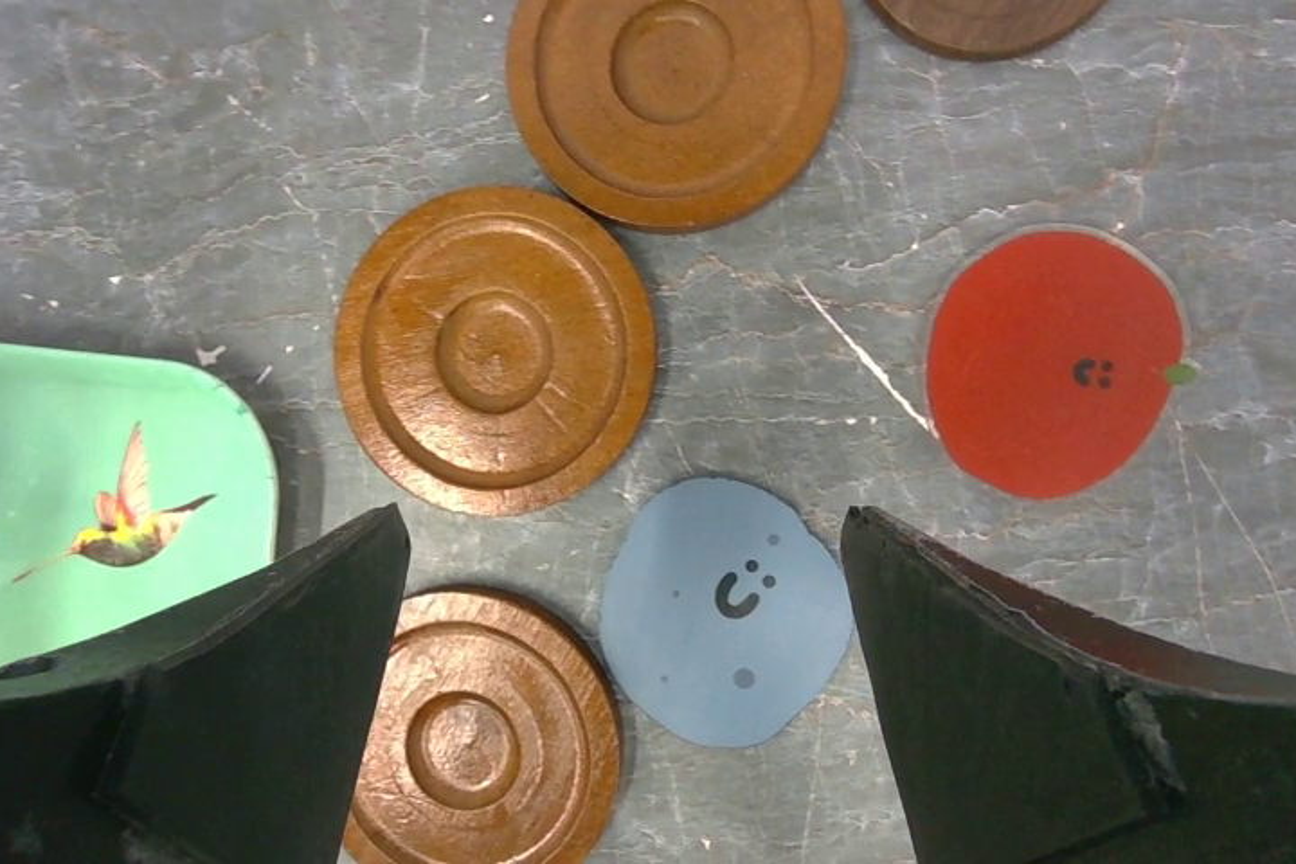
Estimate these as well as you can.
Input: is the red coaster at (x=1061, y=328) over 1in wide
Output: Yes.
Input: Would a ruler show the blue-grey coaster at (x=726, y=602) as wider than 7in?
Output: No.
